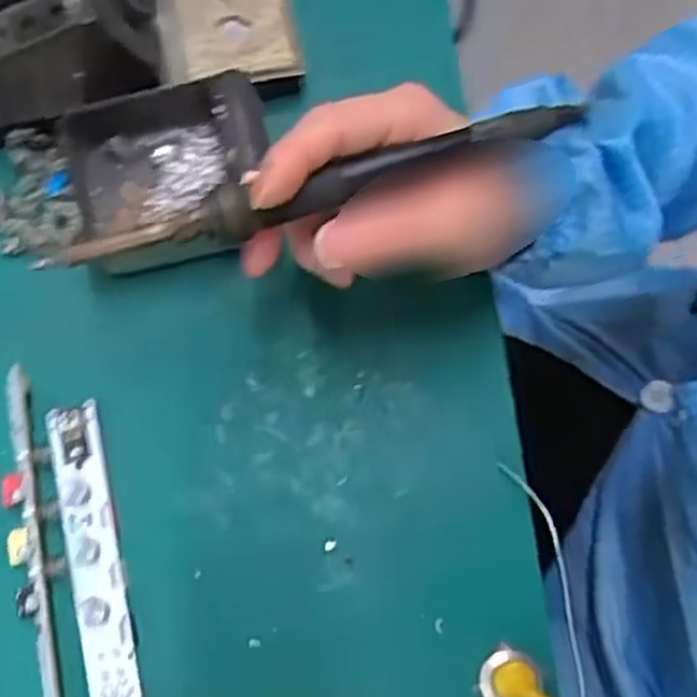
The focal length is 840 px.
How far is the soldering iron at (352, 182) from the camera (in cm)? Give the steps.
Edge pixels: (64, 251), (577, 123)
Physical span across the view: about 19.5 cm
Span in the image = sqrt((577 - 64)^2 + (251 - 123)^2) = 529 px
Depth = focal length * physical span / span in the image = 840 * 19.5 / 529 = 31.0 cm
